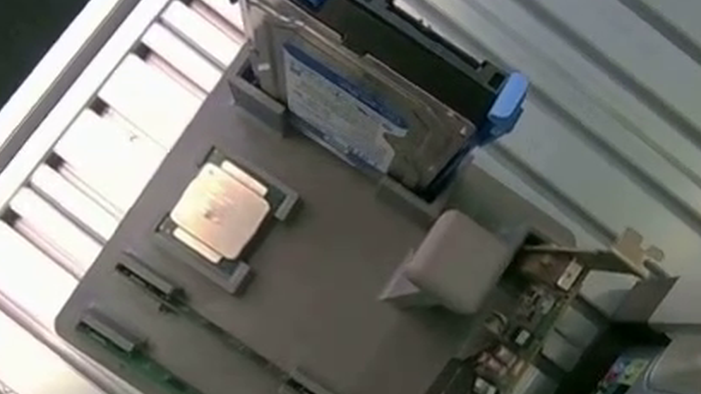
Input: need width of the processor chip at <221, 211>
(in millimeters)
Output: I'd say 44 mm.
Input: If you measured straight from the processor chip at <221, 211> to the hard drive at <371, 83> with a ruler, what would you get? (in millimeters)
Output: Approximately 138 mm.
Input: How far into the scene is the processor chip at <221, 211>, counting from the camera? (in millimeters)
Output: 359 mm or so.
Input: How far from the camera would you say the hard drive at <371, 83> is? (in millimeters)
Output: The hard drive at <371, 83> sits about 246 mm away.
